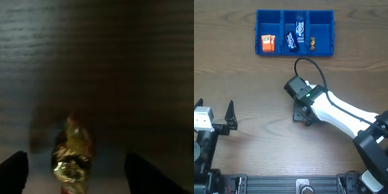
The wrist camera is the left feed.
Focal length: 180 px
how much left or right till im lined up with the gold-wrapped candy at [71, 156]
left by 0.004 m
